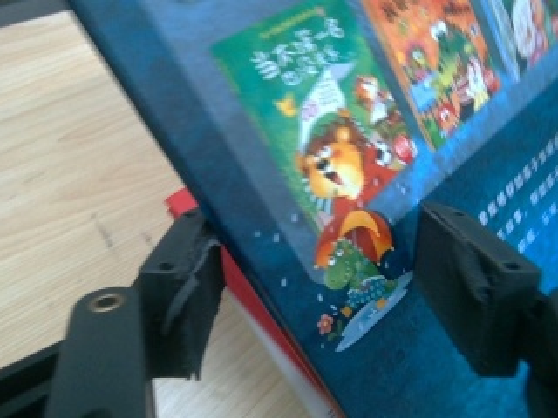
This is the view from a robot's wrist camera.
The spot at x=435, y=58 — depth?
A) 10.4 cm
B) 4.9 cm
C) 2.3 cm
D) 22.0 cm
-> A)
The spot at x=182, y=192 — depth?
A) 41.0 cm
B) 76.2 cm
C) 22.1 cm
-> C)
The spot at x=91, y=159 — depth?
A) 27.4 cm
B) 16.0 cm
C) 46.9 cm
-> A)
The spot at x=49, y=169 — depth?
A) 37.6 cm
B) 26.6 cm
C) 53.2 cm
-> B)
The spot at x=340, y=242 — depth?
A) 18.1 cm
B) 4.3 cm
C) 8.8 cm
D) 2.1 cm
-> C)
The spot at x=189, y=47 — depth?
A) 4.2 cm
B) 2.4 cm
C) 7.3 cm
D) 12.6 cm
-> C)
